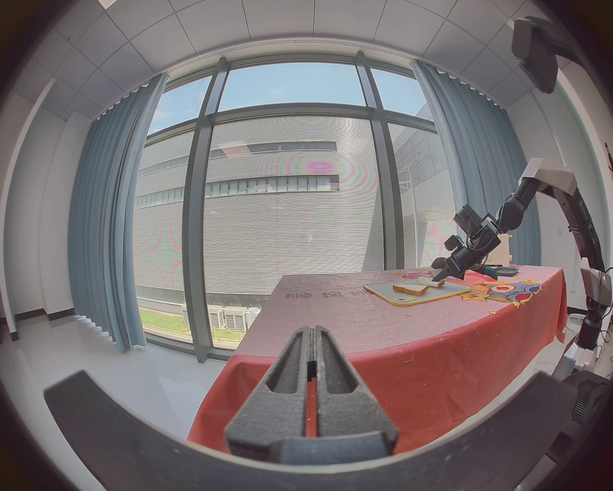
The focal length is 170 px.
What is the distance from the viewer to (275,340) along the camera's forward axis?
20.1 cm

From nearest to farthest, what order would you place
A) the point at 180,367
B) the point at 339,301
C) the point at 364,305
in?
the point at 364,305
the point at 339,301
the point at 180,367

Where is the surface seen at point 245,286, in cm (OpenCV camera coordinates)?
(-48.3, 33.2, 122.6)

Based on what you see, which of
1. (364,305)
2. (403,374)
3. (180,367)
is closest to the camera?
(403,374)

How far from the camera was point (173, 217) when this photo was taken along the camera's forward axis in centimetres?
117.0

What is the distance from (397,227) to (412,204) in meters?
0.385

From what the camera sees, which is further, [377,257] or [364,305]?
[377,257]

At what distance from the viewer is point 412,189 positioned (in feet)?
4.056

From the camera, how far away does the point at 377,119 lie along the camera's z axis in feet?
3.673

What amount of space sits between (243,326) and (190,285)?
1.755ft

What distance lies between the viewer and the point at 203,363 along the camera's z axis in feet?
3.422

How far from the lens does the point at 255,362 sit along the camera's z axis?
6.09 inches

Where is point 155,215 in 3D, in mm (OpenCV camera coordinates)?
(-1379, -256, 1168)

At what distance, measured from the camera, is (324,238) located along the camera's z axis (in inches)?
48.62

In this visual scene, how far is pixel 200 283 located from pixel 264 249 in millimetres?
589

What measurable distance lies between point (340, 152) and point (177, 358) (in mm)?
2232

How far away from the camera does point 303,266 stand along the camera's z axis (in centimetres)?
123.2

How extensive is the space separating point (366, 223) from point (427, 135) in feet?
3.801

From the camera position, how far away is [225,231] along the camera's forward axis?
1.221m

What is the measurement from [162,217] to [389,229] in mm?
1885

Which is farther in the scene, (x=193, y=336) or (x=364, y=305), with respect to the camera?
(x=193, y=336)

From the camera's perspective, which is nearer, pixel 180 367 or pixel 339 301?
pixel 339 301

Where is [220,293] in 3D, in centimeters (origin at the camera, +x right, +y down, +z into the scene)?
(-71.1, 40.6, 122.4)
